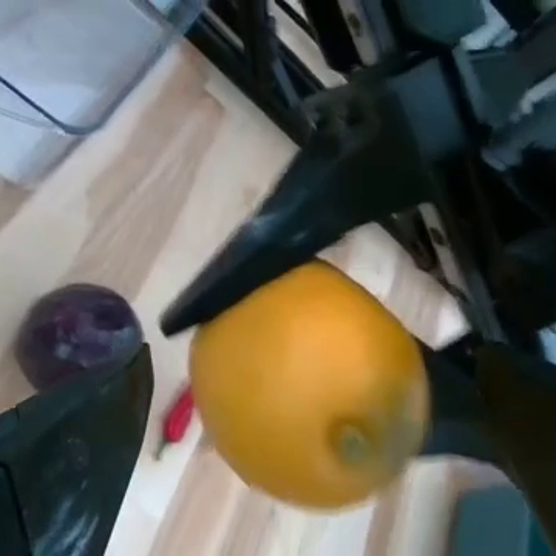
Input: If the orange at pixel (x=308, y=383) is ranked as less distant from the camera than the small red chili at pixel (x=176, y=416), is that ranking wrong or correct?
a) wrong b) correct
Output: b
Input: Suppose something hits the small red chili at pixel (x=176, y=416) on the side opposite the orange at pixel (x=308, y=383). Does the small red chili at pixel (x=176, y=416) move left or right in the image?
a) right b) left
Output: a
Input: To grab the orange at pixel (x=308, y=383) from the side while staying clear of the small red chili at pixel (x=176, y=416), approach from its right or left side, camera's view?
a) left b) right
Output: b
Input: A helper must lay a rope straight from the camera to one object. Which requires the shortest rope, the orange at pixel (x=308, y=383) or the small red chili at pixel (x=176, y=416)?
a) the small red chili b) the orange
Output: b
